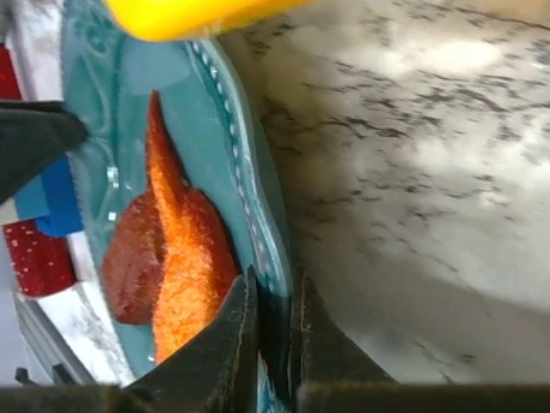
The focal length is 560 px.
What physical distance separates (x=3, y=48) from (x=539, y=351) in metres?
0.411

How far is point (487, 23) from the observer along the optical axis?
4.25 inches

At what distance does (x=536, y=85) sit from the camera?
0.335 ft

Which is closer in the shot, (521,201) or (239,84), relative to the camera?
(521,201)

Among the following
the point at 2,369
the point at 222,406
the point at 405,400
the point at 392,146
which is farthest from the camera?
the point at 2,369

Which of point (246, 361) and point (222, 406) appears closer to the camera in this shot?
point (222, 406)

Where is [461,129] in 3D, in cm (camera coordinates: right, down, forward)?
(4.0, -1.7, 11.8)

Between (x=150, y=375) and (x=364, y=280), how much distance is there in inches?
3.29

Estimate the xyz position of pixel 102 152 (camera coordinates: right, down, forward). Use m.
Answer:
(-0.081, -0.026, 0.267)

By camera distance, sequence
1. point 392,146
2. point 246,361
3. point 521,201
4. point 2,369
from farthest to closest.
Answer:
1. point 2,369
2. point 392,146
3. point 521,201
4. point 246,361

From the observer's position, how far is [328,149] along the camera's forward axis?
0.156 metres

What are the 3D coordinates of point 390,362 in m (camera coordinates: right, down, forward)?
(0.033, 0.044, 0.154)

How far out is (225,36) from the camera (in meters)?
0.186

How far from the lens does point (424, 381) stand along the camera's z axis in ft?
0.473

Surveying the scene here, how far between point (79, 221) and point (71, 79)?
5.67 inches

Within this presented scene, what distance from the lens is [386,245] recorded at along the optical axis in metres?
0.145

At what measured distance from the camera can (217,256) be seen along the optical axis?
0.171 metres

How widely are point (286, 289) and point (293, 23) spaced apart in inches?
2.98

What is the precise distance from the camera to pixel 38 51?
37.6 centimetres

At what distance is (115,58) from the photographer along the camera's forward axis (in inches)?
9.06

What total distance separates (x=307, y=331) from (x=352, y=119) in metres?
0.065

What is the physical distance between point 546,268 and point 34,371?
29.15 inches

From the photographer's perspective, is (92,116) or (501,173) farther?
(92,116)
